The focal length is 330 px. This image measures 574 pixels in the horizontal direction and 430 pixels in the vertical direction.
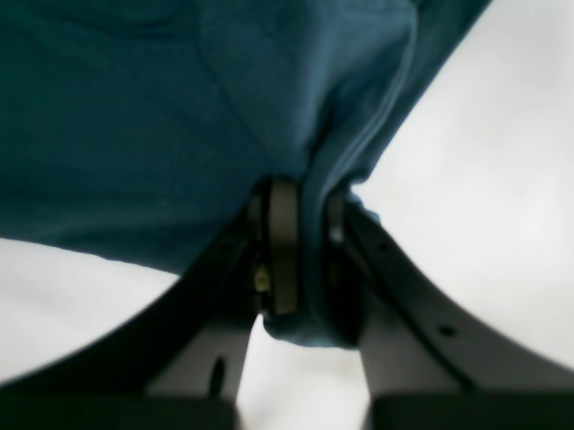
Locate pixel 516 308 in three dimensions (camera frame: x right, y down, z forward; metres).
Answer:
(0.091, 0.037, 0.125)

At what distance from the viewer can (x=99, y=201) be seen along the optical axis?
140 millimetres

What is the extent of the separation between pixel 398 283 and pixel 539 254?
9.0 centimetres

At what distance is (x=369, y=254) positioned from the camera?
7.9 centimetres

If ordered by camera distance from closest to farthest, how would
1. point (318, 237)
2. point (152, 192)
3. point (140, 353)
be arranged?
1. point (140, 353)
2. point (318, 237)
3. point (152, 192)

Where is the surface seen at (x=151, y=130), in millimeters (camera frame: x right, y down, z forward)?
(-55, -34, 136)

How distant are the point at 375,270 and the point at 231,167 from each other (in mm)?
75

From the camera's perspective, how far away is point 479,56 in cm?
11.9

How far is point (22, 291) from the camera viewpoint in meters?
0.179

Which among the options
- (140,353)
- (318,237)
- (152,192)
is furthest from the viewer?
(152,192)

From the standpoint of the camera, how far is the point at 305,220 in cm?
9.8

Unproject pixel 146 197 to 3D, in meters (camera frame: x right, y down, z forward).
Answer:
(-0.057, -0.007, 0.136)

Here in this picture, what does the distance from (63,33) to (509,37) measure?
175 millimetres

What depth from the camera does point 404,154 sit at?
128 mm

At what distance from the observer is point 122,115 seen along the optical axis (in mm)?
138

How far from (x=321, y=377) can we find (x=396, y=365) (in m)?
0.092

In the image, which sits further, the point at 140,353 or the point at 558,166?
the point at 558,166

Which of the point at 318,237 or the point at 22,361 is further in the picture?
the point at 22,361

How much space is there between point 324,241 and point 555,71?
0.350 ft

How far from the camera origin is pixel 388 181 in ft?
0.430

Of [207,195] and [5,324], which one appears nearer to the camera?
[207,195]

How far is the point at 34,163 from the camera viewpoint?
144mm

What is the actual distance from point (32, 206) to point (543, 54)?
0.701 feet
